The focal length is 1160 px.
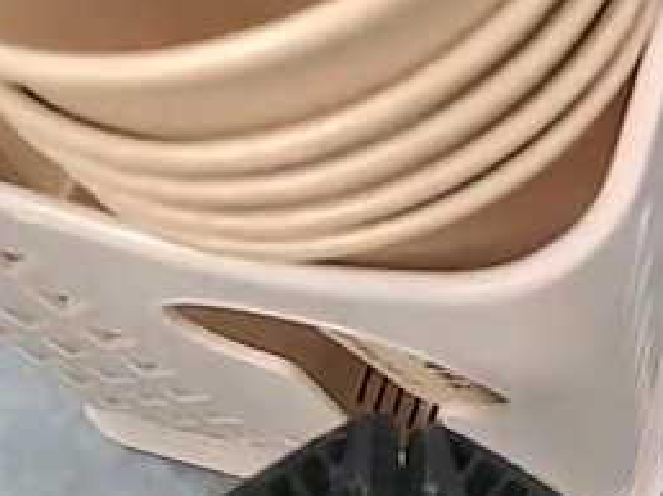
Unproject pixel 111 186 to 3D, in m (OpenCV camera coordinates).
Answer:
(-0.021, -0.006, 0.117)

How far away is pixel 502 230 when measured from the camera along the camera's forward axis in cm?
12.1

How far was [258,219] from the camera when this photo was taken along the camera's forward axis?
11.5 cm

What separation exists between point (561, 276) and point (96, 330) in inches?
3.75

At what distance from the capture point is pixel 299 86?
9.7cm

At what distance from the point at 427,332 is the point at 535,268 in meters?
0.02

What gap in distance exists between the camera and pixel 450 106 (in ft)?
0.34

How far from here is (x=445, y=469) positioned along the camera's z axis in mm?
124

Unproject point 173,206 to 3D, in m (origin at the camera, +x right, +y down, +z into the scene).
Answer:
(-0.015, -0.004, 0.118)

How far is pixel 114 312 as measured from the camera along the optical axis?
0.17 m

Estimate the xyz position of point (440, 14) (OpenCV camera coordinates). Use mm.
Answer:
(9, -19, 93)

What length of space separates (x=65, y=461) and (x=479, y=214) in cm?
20.4

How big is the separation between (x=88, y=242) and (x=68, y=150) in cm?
2.8

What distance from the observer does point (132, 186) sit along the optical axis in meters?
0.11

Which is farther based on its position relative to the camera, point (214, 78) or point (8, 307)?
point (8, 307)

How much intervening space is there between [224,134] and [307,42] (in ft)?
0.05

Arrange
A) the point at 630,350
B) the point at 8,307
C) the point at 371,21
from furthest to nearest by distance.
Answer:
the point at 8,307 > the point at 630,350 > the point at 371,21

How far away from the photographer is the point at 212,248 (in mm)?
127

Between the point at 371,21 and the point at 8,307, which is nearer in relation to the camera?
the point at 371,21

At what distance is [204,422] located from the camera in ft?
0.79

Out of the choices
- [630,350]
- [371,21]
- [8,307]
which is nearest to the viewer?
[371,21]

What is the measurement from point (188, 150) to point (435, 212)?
0.079ft
